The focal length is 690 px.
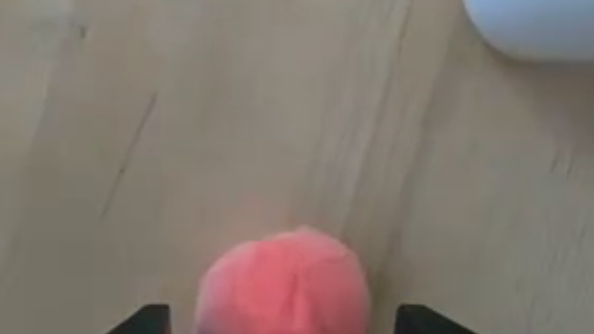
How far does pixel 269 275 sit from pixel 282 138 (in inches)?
1.08

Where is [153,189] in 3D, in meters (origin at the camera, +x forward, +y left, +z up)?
(0.120, 0.026, -0.004)

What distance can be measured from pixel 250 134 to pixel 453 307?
52 millimetres

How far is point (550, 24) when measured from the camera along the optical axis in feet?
0.346

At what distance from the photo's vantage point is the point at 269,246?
0.115 meters

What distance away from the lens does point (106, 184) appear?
0.118 metres

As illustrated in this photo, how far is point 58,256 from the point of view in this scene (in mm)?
116

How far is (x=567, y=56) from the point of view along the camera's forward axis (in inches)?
4.58

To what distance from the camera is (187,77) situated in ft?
0.395

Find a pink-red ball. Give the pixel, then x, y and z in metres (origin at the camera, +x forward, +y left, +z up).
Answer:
[282, 326], at (0.106, 0.003, -0.025)

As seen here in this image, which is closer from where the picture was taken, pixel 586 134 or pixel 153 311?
pixel 153 311

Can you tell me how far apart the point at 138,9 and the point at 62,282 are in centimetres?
4.9

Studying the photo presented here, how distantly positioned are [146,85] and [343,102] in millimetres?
35

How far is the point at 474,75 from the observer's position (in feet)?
0.436

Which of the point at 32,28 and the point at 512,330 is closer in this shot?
the point at 32,28

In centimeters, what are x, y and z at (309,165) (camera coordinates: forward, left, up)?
(12.6, -0.2, 0.0)

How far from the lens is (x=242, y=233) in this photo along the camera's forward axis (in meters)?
0.124

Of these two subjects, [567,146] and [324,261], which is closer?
[324,261]
